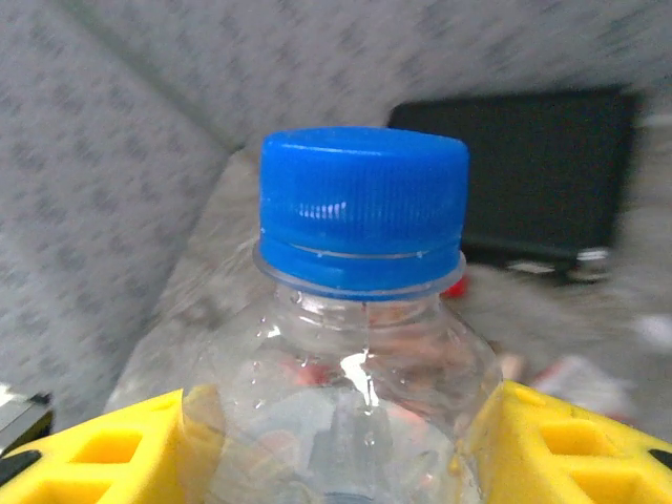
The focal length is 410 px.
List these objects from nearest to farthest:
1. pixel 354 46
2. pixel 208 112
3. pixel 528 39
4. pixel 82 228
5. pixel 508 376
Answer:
pixel 508 376
pixel 528 39
pixel 354 46
pixel 82 228
pixel 208 112

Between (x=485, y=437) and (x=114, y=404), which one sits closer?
(x=485, y=437)

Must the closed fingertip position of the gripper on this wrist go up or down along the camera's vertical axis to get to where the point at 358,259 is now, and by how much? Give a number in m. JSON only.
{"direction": "up", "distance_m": 0.034}

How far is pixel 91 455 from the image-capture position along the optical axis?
6.9cm

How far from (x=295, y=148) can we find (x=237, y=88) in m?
0.723

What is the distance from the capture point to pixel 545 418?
72 mm

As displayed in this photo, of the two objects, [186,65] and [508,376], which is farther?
[186,65]

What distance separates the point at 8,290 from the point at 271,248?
75.5 centimetres

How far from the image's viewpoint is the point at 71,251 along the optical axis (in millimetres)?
699

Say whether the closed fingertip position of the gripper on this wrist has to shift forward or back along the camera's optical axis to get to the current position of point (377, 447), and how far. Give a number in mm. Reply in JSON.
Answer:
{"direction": "back", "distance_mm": 29}

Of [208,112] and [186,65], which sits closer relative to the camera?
[186,65]

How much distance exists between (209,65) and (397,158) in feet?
2.381

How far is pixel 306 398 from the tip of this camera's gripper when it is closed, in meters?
0.029

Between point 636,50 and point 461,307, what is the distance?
0.316 metres

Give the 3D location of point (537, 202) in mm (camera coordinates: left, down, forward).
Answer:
(-199, -50, 407)

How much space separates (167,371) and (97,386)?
18.6 centimetres

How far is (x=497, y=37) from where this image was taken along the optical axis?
45.2cm

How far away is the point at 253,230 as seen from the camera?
0.727m

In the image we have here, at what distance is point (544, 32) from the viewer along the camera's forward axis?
16.78 inches

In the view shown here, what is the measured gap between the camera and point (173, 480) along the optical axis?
2.74 inches

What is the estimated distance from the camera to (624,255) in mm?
404

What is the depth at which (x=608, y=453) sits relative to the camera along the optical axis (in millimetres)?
65

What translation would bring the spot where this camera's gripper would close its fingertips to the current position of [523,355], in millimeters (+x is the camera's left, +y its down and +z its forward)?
(-187, 69, 319)

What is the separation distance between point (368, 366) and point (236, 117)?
0.816m

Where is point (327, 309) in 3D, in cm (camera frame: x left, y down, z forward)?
(0.2, 1.0, 7.3)

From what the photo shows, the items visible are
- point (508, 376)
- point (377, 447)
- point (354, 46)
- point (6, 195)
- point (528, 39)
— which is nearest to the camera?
point (377, 447)

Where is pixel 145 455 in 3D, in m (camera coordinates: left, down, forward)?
(0.030, 0.032, 0.063)
